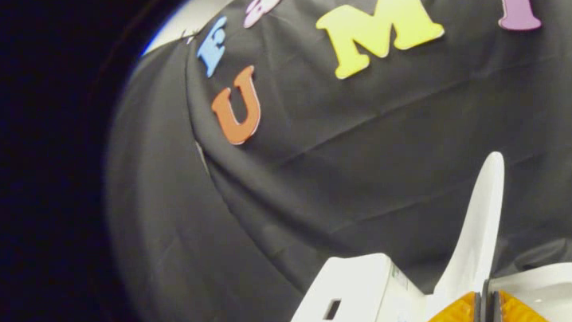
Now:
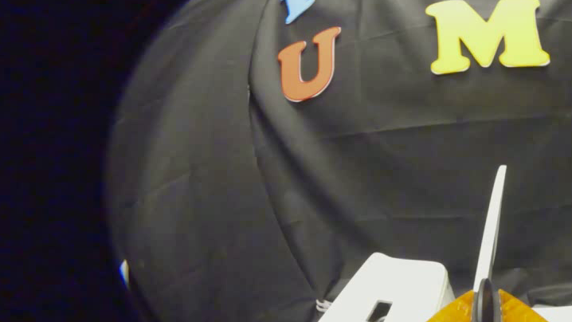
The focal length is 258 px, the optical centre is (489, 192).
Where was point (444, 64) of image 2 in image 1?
[347, 67]
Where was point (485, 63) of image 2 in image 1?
[383, 53]
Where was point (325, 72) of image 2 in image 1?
[253, 109]
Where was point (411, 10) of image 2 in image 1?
[305, 29]
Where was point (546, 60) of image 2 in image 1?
[440, 31]
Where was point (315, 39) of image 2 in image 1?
[235, 83]
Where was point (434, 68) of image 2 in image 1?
[339, 73]
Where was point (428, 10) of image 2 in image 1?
[318, 24]
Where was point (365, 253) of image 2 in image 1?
hidden
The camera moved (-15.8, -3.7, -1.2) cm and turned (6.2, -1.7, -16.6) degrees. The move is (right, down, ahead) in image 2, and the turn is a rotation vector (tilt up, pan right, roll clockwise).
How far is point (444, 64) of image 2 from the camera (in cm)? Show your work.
Same point in image 1: (347, 67)
Lens distortion: too large to triangulate
Depth by eye ≈ 73.8 cm
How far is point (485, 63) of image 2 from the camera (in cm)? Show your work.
Same point in image 1: (383, 53)
Lens distortion: too large to triangulate
Depth by eye ≈ 73.8 cm
